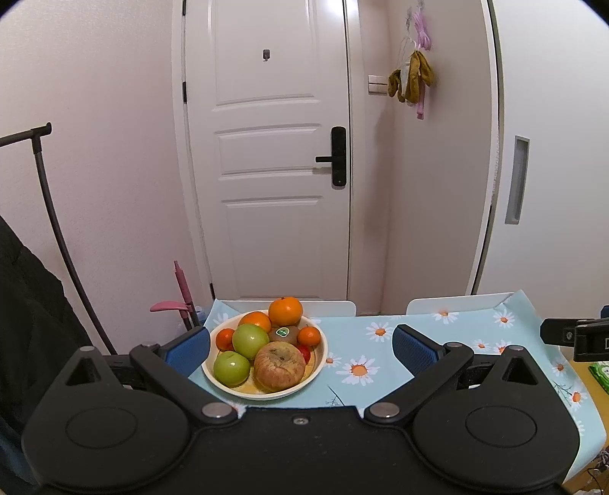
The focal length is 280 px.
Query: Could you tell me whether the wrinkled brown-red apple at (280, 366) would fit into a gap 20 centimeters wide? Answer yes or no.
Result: yes
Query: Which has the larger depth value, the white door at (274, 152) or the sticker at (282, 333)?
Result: the white door
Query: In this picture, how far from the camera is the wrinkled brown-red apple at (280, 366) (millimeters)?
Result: ~359 millimeters
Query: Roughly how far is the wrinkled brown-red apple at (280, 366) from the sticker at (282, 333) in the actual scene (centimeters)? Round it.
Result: ~9 centimeters
